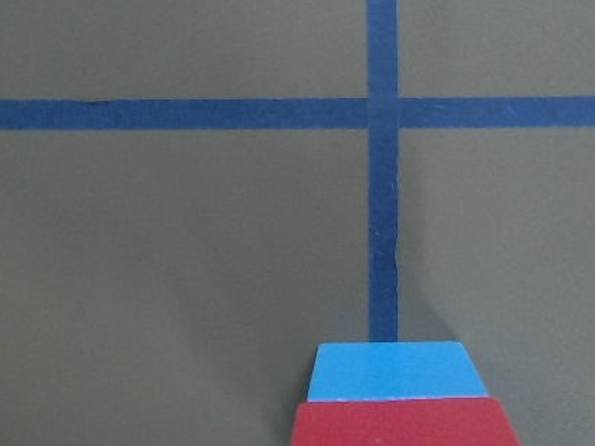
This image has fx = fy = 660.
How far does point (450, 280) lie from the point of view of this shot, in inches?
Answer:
approximately 8.7 in
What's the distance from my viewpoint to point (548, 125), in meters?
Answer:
approximately 0.210 m
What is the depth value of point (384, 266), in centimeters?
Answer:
approximately 22.2 cm
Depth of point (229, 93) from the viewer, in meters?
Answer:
approximately 0.220 m
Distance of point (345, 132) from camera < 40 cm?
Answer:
yes
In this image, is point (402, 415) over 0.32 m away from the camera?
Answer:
no
